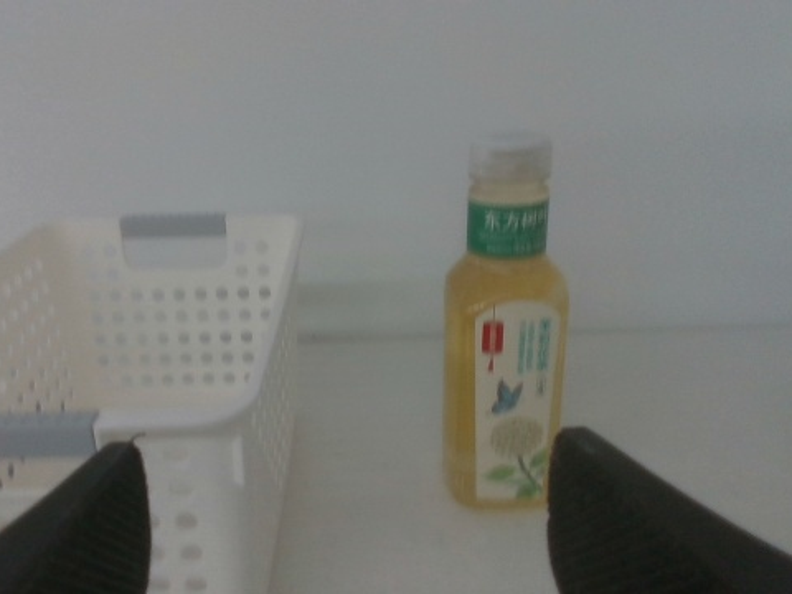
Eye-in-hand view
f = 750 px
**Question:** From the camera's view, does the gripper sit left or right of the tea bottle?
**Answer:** left

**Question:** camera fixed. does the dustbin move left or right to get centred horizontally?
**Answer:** right

